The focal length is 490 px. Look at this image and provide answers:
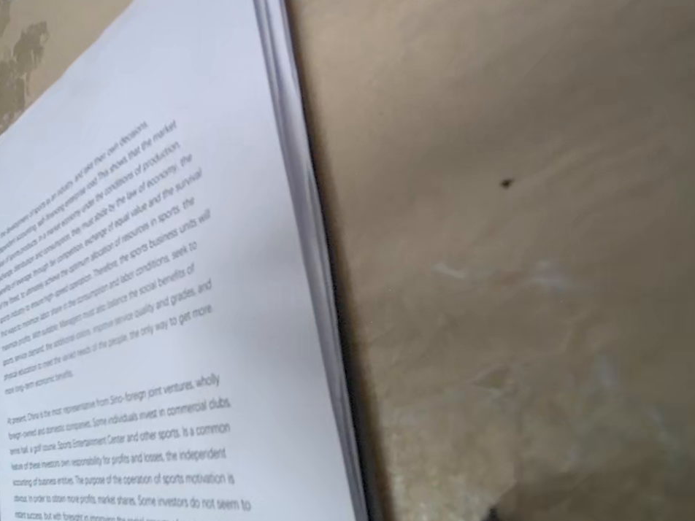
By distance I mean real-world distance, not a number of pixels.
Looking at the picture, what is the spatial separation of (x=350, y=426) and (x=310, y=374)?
0.58 inches

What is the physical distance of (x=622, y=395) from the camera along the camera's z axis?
97mm

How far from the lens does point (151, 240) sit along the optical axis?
16.1cm

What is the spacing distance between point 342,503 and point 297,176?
7.7cm

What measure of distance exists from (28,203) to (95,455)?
116mm

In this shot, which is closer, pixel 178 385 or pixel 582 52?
pixel 582 52

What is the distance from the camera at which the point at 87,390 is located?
17.5 centimetres

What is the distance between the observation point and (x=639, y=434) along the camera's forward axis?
0.095 metres

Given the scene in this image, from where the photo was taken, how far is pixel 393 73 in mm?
123

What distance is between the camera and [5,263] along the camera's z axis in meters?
0.217

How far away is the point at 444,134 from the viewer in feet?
0.379

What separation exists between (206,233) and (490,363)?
86 millimetres

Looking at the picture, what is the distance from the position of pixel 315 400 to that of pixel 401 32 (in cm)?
8.4

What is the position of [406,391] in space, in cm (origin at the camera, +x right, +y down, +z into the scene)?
(1.2, 2.8, 11.6)

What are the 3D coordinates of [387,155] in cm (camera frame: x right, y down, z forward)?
(0.8, -2.3, 12.2)

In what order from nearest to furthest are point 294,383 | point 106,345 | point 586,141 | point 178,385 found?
point 586,141
point 294,383
point 178,385
point 106,345

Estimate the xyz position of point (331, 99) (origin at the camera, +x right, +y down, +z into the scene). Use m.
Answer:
(-0.005, -0.039, 0.131)

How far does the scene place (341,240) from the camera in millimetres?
127

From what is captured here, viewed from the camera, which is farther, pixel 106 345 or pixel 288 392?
pixel 106 345

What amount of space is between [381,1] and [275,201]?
0.052 m

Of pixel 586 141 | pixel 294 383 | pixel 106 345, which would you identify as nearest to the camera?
pixel 586 141

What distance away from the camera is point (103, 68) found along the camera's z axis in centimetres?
18.3

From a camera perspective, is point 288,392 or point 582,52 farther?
point 288,392
